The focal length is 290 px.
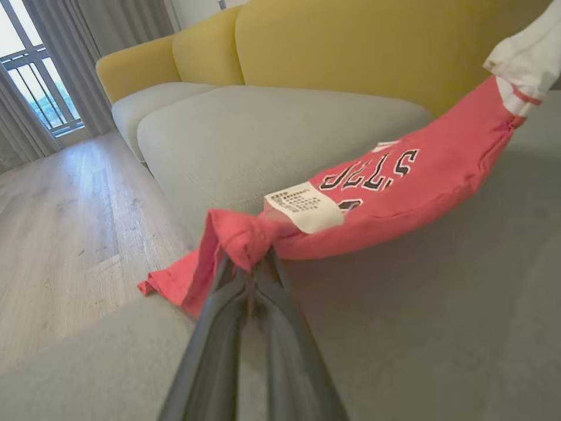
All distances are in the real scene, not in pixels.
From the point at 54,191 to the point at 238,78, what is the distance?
4.704 ft

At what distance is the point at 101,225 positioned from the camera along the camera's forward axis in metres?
1.220

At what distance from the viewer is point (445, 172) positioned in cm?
22.0

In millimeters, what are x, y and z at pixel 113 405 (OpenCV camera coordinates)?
(-122, 144, 188)

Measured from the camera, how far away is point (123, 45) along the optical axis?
280.7cm

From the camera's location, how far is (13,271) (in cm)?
105.0

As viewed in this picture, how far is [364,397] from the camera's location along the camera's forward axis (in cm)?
16.6

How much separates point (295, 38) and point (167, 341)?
3.531ft

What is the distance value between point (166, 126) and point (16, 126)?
2761 mm

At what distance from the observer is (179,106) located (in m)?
1.166

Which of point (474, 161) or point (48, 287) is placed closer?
point (474, 161)

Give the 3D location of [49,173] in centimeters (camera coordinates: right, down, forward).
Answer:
(-190.2, -31.3, 215.3)

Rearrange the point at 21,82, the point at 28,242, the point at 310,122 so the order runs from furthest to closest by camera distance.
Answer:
the point at 21,82 > the point at 28,242 > the point at 310,122

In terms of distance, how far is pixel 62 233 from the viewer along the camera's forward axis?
123.8cm

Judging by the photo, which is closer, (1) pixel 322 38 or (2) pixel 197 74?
(1) pixel 322 38

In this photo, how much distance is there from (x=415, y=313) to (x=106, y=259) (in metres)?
1.089

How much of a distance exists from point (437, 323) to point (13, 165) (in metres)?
3.782

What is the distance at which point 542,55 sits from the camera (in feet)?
0.693

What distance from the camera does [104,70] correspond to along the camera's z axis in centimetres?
213.0

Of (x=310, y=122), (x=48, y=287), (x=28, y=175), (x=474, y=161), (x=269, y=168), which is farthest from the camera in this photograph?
(x=28, y=175)

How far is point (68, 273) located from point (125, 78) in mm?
1842

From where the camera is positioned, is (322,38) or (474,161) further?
(322,38)

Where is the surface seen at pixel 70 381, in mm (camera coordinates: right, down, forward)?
(-178, 146, 215)
